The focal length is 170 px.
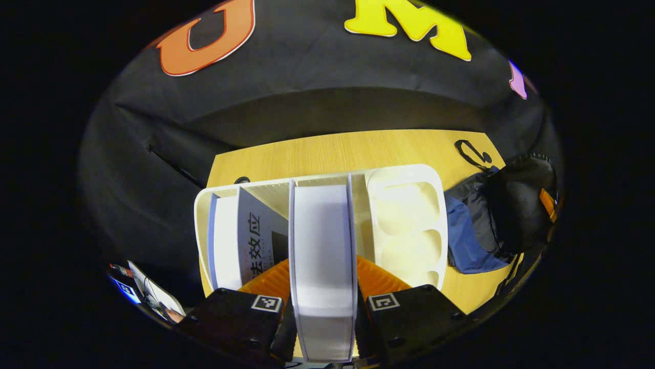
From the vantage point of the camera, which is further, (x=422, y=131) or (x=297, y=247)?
(x=422, y=131)

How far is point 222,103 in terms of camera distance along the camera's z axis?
30.1 cm

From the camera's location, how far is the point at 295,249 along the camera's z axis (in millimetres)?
103

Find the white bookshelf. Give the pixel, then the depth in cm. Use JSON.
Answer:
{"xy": [409, 205], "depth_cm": 20.7}

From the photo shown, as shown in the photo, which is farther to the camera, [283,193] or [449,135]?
[449,135]

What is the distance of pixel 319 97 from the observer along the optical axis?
347mm

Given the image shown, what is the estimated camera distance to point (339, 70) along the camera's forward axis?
0.281 meters

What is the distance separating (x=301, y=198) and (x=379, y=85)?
38.9cm

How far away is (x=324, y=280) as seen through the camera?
0.090 m

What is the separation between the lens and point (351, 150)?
440mm

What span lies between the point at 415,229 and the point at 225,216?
22.9 centimetres

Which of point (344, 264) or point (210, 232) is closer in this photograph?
point (344, 264)

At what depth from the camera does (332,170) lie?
1.357ft

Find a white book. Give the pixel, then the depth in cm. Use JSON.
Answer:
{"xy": [324, 246], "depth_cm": 10.3}

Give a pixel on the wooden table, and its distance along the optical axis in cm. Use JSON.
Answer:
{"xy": [358, 148], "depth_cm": 44.3}

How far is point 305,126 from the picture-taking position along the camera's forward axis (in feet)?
1.421

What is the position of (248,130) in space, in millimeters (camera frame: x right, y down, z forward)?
(-225, -184, 410)

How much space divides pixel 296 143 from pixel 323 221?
40.2 centimetres

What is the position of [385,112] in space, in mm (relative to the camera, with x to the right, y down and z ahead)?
(168, -245, 408)

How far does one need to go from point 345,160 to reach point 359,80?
0.241 metres
